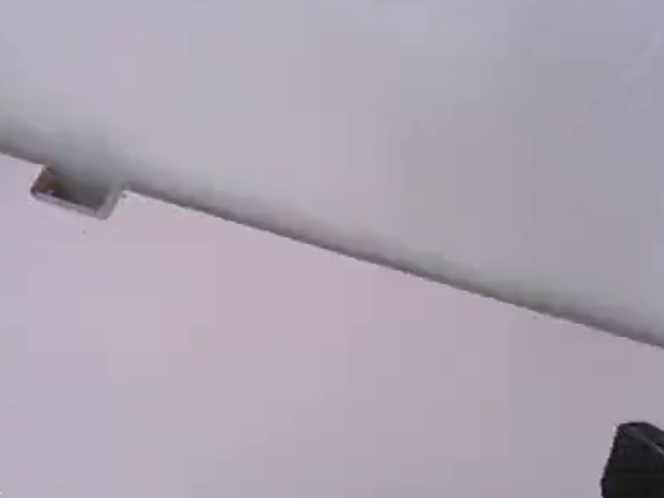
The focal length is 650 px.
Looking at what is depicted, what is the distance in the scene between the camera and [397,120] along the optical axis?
40.7 cm

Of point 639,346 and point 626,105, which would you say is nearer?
point 626,105

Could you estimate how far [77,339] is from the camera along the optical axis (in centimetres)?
42.6

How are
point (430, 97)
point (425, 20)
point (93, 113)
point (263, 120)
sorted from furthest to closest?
point (93, 113) → point (263, 120) → point (430, 97) → point (425, 20)

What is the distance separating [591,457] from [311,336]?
20.3 cm

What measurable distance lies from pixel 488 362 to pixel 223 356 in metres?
0.19

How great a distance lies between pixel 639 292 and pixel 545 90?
201 millimetres

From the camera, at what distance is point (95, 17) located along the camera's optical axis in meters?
0.40

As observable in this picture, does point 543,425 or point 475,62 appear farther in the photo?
point 543,425

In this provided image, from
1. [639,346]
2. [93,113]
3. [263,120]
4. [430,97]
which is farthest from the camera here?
[639,346]

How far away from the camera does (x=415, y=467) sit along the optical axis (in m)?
0.42

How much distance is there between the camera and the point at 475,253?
49.2 cm

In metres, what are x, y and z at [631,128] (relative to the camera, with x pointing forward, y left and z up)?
(0.373, -0.169, 0.068)

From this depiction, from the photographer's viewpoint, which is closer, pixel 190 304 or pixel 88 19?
pixel 88 19

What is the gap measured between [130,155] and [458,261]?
26.5cm

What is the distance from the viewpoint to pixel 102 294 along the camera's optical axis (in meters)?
0.45

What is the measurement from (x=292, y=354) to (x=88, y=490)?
0.15 meters

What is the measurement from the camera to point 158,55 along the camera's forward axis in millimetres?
409

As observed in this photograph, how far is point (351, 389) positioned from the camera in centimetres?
44.1

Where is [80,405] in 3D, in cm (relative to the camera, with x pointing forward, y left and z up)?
(40.3, 15.8, -9.8)

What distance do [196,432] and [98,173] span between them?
0.23 meters

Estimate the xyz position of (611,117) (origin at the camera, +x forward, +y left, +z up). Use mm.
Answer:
(370, -156, 74)

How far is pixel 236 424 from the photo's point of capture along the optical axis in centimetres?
41.4
